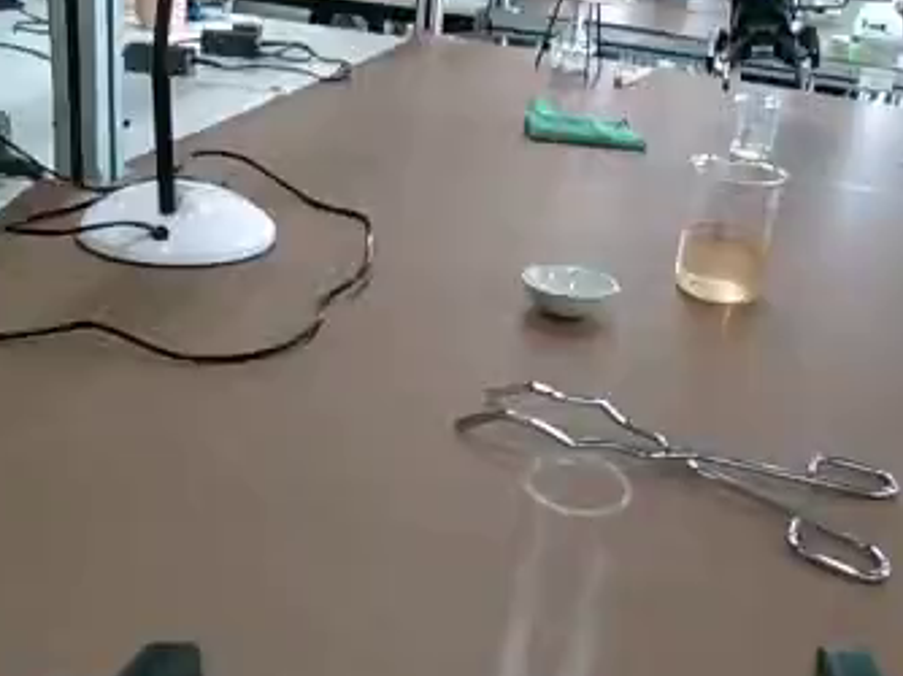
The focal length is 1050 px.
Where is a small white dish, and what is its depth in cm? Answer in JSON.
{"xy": [563, 290], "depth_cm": 72.5}
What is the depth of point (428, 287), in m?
0.751
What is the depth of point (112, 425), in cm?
51.8
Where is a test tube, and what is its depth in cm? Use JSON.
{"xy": [577, 493], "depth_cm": 23.6}
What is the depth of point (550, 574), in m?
0.226
